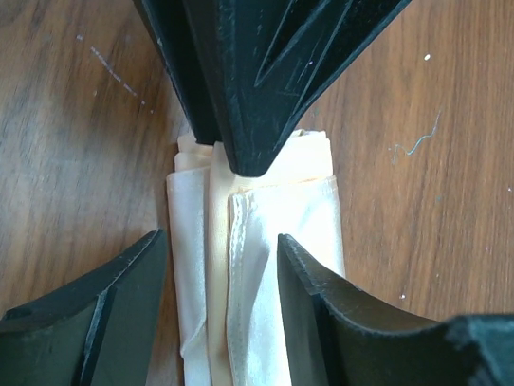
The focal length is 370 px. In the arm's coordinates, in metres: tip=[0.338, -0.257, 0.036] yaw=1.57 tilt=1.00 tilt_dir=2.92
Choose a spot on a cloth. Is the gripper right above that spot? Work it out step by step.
Cloth: pixel (228, 215)
Spot straight below the gripper: (220, 242)
Error right in the image ≈ 0.002 m
Error up in the image ≈ 0.011 m
Image right, in the arm's axes = (cos(yaw), sin(yaw)) = (cos(1.57), sin(1.57)) = (0.001, 1.000)
Image up, in the arm's axes = (-sin(yaw), cos(yaw)) = (-1.000, 0.001)
Move = error right · image right + error up · image up = 0.002 · (0.001, 1.000) + 0.011 · (-1.000, 0.001) = (-0.011, 0.002) m
Goal = tip + move = (0.338, -0.257) + (-0.011, 0.002) = (0.327, -0.255) m
Distance to move = √((-0.011)² + 0.002²) = 0.011 m
Lined up (within 0.02 m)? 0.011 < 0.02, so yes
